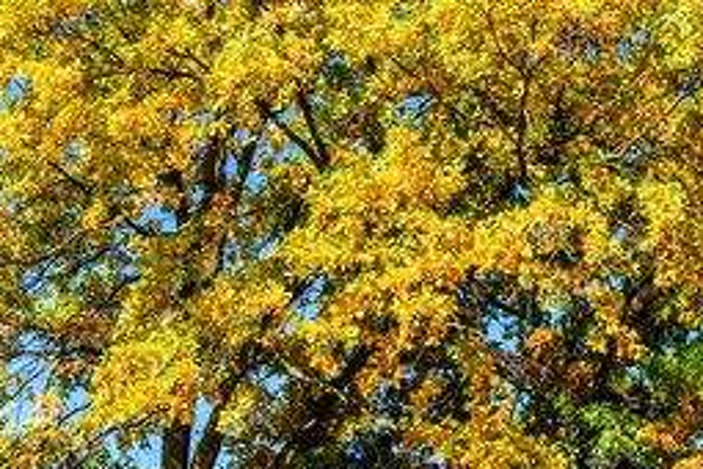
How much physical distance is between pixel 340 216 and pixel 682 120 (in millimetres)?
4054

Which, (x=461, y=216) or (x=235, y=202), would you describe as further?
(x=235, y=202)

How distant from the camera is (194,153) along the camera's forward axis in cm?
1636

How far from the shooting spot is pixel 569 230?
42.1 feet

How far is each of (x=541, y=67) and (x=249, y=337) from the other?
4.48 m

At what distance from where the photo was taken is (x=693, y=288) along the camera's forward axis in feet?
42.4

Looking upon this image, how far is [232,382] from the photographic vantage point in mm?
14388

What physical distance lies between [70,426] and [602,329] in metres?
6.69

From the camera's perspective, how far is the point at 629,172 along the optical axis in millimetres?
13828

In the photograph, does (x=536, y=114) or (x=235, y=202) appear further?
(x=235, y=202)

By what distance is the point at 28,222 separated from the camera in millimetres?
16029

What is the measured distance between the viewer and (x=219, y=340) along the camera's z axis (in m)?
13.9

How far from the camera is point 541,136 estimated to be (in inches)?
549

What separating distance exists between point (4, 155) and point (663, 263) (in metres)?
8.36

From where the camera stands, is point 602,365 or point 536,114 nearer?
point 536,114

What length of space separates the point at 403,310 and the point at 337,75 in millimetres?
4904

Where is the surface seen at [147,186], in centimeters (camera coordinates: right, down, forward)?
(-259, -63, 1543)

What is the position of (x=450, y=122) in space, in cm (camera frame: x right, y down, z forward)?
(119, -134, 1425)

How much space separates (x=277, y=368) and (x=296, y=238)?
10.2 feet

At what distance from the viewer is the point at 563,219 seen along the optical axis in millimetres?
12243

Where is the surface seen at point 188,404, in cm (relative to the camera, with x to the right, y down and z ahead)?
(-170, 176, 1291)
